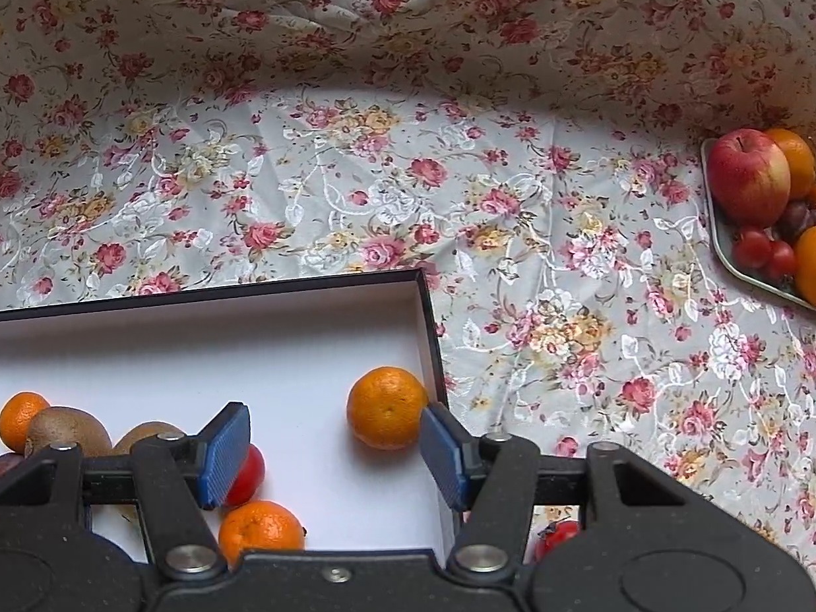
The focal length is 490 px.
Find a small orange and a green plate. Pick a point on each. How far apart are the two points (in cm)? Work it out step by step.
Small orange: pixel (386, 399), depth ≈ 23.2 cm
Green plate: pixel (723, 239), depth ≈ 29.1 cm
Offset across the image ≈ 28.9 cm
Depth offset = 29.1 − 23.2 = 5.9 cm
Straight-line distance = √(offset across the image² + depth offset²) = √(28.9² + 5.9²) = 29.5 cm
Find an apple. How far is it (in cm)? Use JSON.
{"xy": [749, 179], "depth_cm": 25.2}
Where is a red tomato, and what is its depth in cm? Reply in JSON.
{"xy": [251, 486], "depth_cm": 23.1}
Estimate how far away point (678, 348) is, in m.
0.265
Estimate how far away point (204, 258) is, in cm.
31.0
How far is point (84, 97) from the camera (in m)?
0.360
